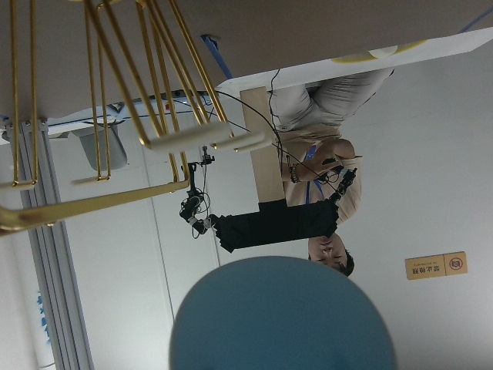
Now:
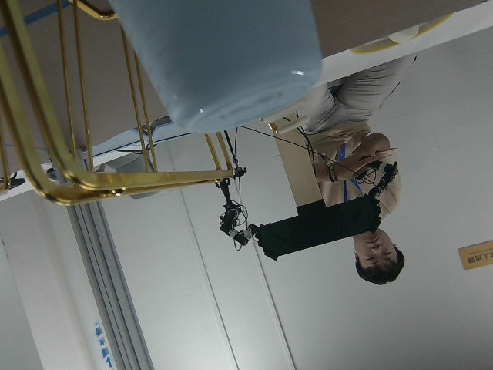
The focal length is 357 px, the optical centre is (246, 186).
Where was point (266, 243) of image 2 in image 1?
[224, 234]
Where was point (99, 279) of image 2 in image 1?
[44, 255]
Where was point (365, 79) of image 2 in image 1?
[342, 84]
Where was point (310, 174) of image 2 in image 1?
[276, 172]
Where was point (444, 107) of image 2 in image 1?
[412, 123]
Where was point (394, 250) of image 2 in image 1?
[344, 254]
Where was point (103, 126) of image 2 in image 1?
[66, 97]
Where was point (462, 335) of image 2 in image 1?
[397, 340]
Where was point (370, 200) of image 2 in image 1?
[330, 205]
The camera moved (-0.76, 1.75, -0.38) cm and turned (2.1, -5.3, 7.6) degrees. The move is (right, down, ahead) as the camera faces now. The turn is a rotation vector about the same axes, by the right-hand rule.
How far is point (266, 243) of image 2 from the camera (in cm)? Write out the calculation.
In image 1: (224, 234)
Lens distortion: small
Without the rotation = (224, 234) rotated by (-2.1, 5.3, -7.6) degrees = (264, 248)
Parallax in y = 248 - 243 = 5 px, too small to triangulate
Estimated depth: about 126.9 cm
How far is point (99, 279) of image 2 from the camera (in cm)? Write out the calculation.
In image 1: (44, 255)
Lens distortion: small
Without the rotation = (44, 255) rotated by (-2.1, 5.3, -7.6) degrees = (95, 288)
Parallax in y = 288 - 279 = 9 px, too small to triangulate
Estimated depth: about 70.1 cm
